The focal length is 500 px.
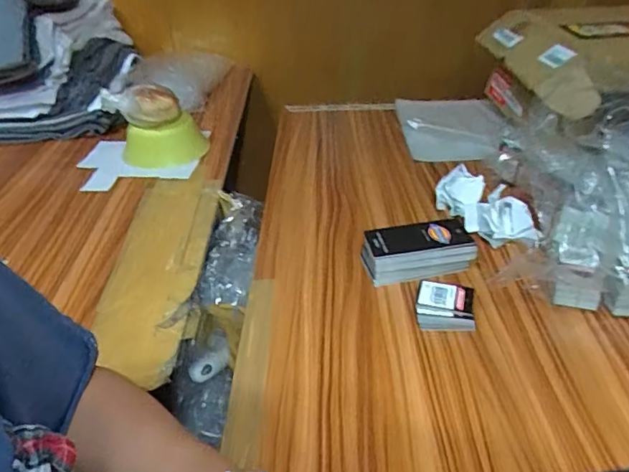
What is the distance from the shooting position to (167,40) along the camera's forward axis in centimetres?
120.1

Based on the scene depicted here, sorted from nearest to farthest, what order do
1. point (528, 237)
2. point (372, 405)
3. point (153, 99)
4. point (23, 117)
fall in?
1. point (372, 405)
2. point (528, 237)
3. point (153, 99)
4. point (23, 117)

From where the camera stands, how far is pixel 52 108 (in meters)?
0.845

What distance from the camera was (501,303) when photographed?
48.2 cm

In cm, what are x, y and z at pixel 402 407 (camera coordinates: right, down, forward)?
(7.1, 13.9, 40.4)

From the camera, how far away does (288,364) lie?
0.432m

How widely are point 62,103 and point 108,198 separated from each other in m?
0.265

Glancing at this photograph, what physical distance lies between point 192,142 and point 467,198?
1.405 ft

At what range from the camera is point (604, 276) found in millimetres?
461

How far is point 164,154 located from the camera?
770 millimetres

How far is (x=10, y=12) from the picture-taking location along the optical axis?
0.746m

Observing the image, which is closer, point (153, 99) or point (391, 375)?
point (391, 375)

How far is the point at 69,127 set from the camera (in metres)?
0.860

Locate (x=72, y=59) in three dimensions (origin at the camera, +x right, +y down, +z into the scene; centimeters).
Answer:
(-42.4, -31.0, 87.5)

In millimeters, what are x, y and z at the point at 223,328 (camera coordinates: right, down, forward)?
(-102, 104, 560)

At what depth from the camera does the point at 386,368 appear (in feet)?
1.434

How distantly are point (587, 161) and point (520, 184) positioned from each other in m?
0.125

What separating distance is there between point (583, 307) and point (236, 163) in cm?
70.4

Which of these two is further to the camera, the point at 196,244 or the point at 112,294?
the point at 196,244

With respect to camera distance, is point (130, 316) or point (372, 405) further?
point (130, 316)

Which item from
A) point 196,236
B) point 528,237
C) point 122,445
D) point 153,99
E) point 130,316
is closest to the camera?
point 122,445

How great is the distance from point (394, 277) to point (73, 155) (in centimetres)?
63.0

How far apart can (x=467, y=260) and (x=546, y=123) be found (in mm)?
170
